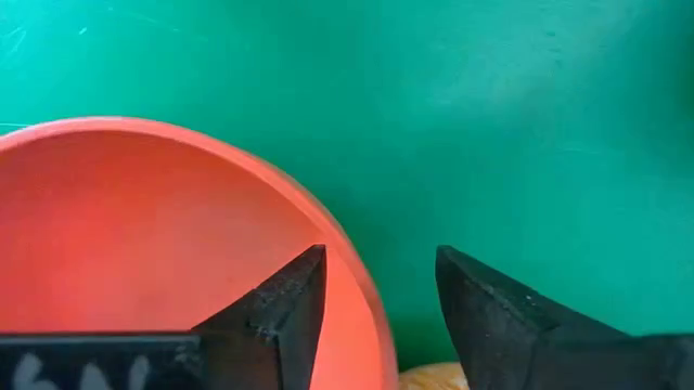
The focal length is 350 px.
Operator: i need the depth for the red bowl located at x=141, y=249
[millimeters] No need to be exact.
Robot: 151
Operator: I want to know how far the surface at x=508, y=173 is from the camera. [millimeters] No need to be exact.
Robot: 168
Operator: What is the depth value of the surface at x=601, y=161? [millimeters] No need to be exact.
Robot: 166
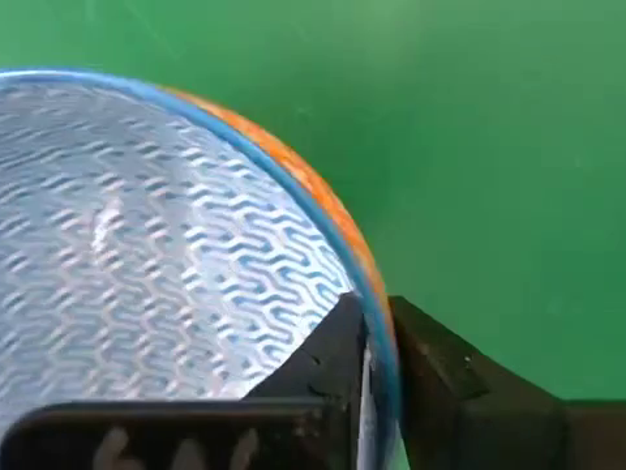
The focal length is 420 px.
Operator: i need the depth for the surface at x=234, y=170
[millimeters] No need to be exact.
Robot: 122
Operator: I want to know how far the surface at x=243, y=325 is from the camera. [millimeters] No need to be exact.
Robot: 134
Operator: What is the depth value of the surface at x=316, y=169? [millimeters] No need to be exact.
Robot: 144
